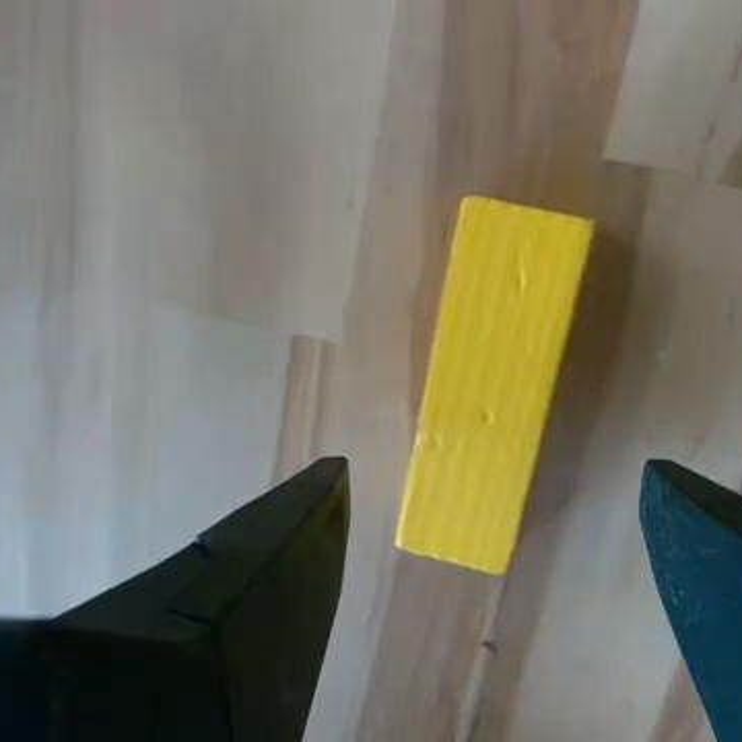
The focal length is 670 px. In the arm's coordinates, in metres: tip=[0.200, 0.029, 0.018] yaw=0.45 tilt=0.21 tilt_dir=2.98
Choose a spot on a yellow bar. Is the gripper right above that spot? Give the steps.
Yellow bar: pixel (497, 382)
Going straight down, the gripper lands at: (516, 454)
Error right in the picture ≈ -0.003 m
Error up in the picture ≈ 0.014 m
Picture right, in the arm's axes = (cos(yaw), sin(yaw)) = (cos(0.45), sin(0.45)) = (0.900, 0.435)
Picture up, in the arm's axes = (-sin(yaw), cos(yaw)) = (-0.435, 0.900)
Move = error right × picture right + error up × picture up = -0.003 × (0.900, 0.435) + 0.014 × (-0.435, 0.900) = (-0.009, 0.011) m
Target = tip + move = (0.200, 0.029) + (-0.009, 0.011) = (0.191, 0.040) m
Length of the move = √((-0.009)² + 0.011²) = 0.014 m
Lined up (within 0.02 m)? 0.014 < 0.02, so yes
